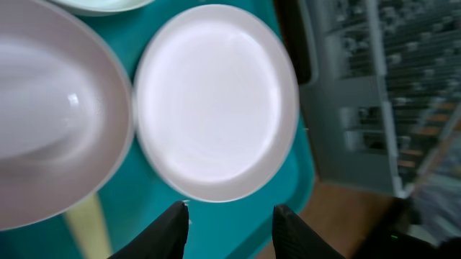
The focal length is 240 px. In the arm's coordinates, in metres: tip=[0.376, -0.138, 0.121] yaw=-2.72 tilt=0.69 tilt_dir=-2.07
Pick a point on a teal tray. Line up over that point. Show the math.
Teal tray: at (229, 229)
Spot straight below the gripper: (155, 165)
Gap right in the picture ≈ 0.087 m
Gap up in the picture ≈ -0.087 m
Picture right, in the arm's axes = (cos(yaw), sin(yaw)) = (cos(-2.72), sin(-2.72)) = (-0.912, -0.409)
Picture up, in the arm's axes = (-sin(yaw), cos(yaw)) = (0.409, -0.912)
Move = gap right * picture right + gap up * picture up = 0.087 * (-0.912, -0.409) + (-0.087) * (0.409, -0.912) = (-0.115, 0.044) m
Goal = tip + move = (0.376, -0.138) + (-0.115, 0.044) = (0.261, -0.094) m
Distance to move = sqrt((-0.115)^2 + 0.044^2) = 0.123 m
Lined up before the move (within 0.02 m)? 0.123 >= 0.02, so no
